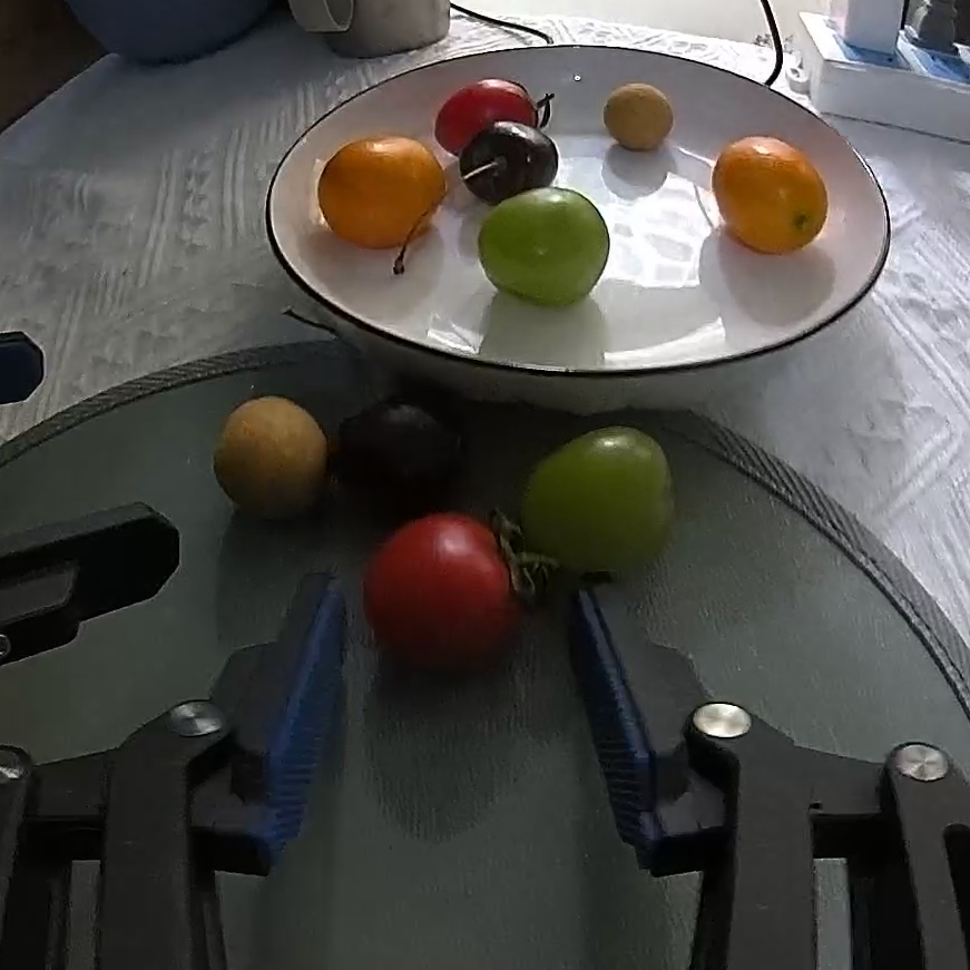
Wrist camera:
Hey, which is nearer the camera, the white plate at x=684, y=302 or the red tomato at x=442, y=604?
red tomato
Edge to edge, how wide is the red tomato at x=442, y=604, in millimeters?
26
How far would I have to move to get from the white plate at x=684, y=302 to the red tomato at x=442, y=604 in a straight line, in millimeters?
108
